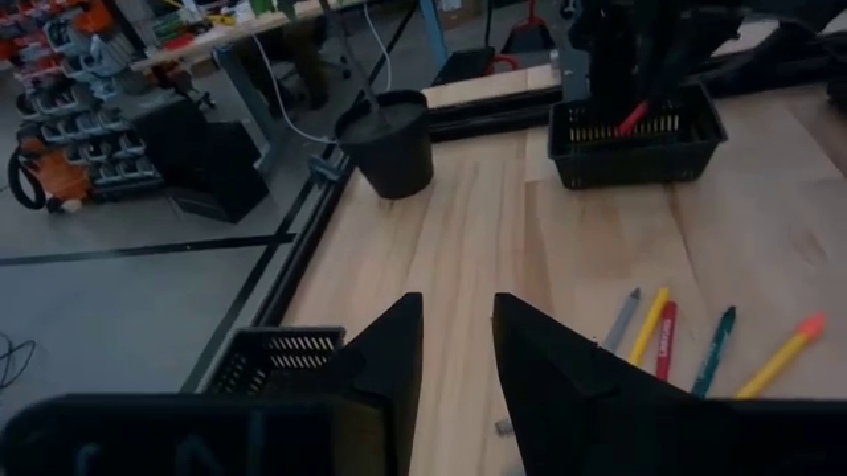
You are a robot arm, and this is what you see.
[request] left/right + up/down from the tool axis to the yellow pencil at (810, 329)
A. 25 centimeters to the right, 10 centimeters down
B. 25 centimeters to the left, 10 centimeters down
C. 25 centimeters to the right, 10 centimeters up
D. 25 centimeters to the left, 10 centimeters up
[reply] A
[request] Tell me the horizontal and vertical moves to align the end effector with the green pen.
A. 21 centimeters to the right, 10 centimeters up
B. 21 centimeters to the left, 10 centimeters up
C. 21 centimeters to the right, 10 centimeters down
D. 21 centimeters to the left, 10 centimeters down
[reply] C
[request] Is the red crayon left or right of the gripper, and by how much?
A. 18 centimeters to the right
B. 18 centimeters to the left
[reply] A
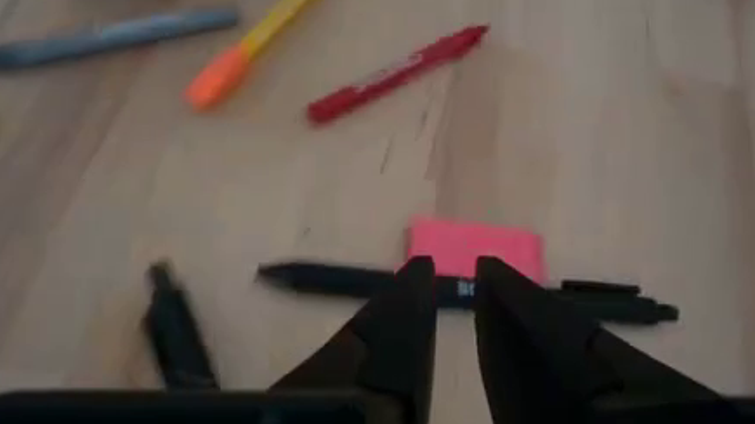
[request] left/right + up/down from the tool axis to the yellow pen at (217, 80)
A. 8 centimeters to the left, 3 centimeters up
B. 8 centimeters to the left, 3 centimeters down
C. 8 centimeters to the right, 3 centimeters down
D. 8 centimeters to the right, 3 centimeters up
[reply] A
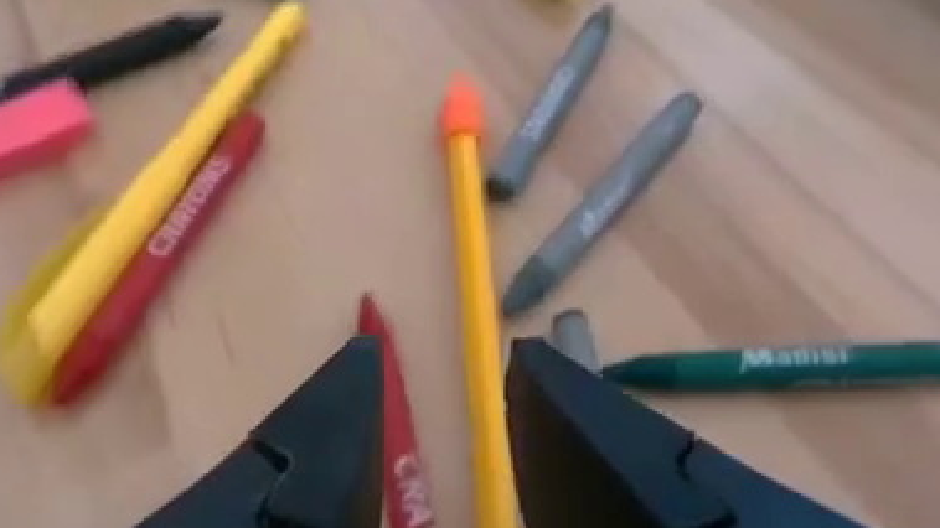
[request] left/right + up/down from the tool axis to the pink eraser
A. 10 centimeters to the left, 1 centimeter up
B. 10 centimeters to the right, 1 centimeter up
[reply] A
